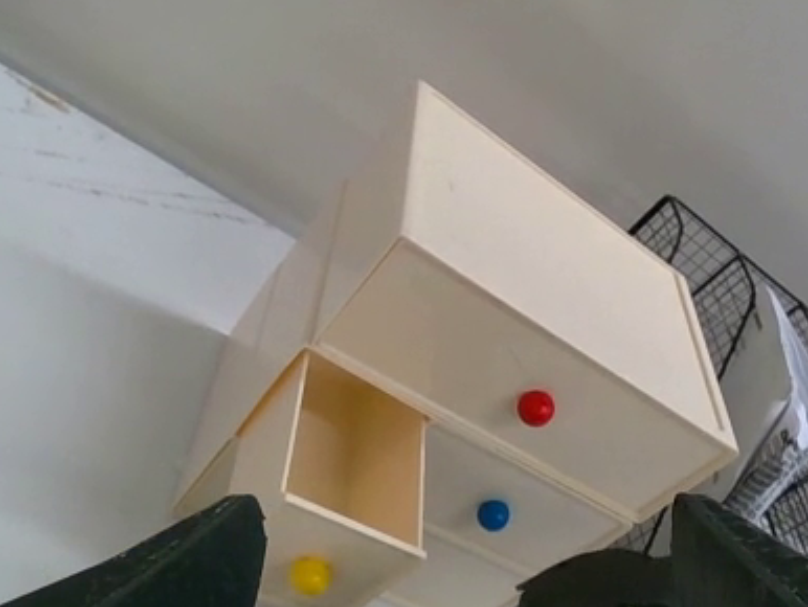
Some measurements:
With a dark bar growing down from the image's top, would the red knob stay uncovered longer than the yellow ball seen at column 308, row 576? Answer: No.
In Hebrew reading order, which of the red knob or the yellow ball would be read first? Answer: The red knob.
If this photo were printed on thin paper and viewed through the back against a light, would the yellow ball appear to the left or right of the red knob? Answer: Right.
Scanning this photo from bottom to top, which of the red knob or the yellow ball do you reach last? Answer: The red knob.
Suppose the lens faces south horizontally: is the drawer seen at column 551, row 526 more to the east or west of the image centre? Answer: West.
